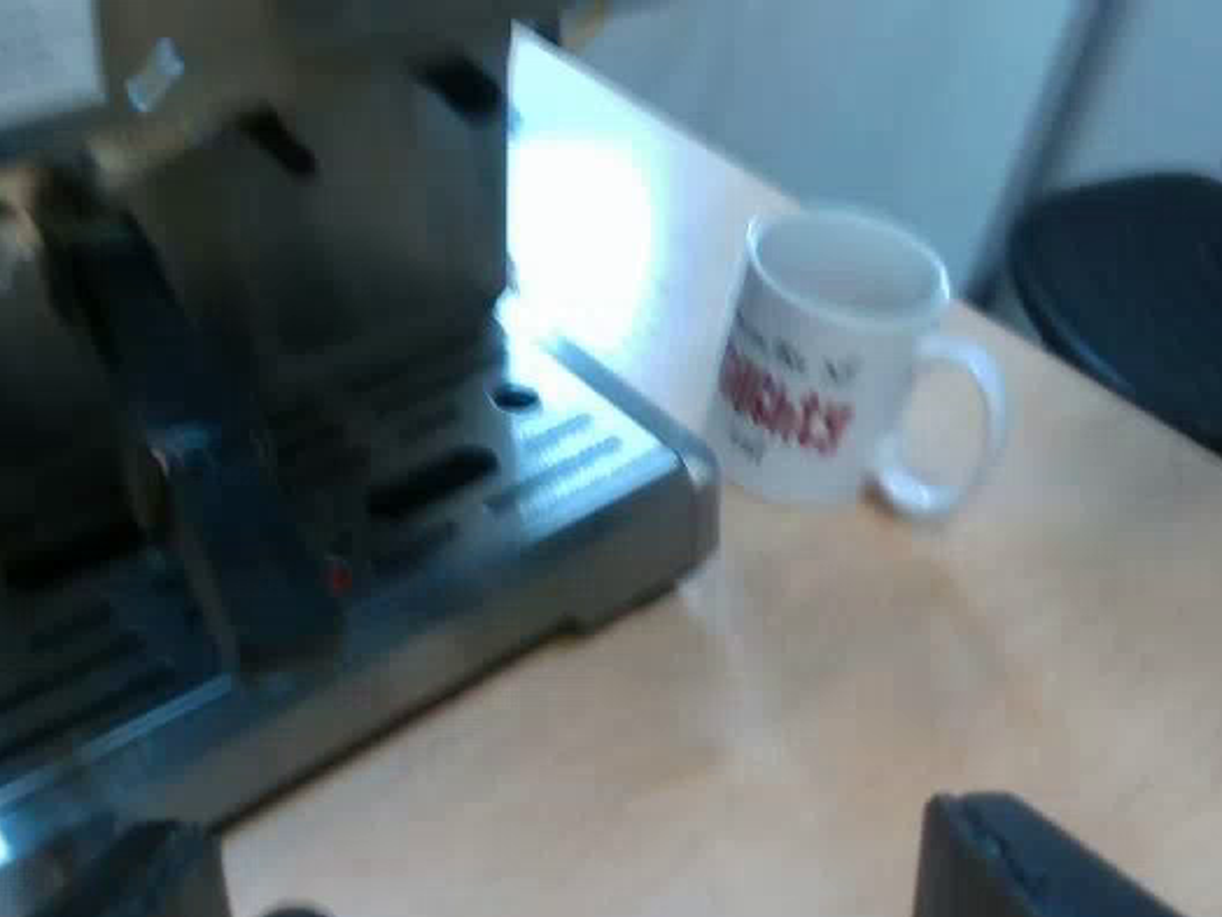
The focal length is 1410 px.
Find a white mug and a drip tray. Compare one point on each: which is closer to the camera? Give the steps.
White mug: at (777, 407), depth ≈ 56.1 cm
Drip tray: at (490, 495), depth ≈ 48.4 cm
Depths: 48.4 < 56.1
Closer: drip tray
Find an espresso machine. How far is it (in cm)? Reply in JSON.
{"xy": [185, 460], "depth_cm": 26.8}
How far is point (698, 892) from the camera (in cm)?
44.9
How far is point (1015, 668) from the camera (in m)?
0.541
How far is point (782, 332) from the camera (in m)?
0.540
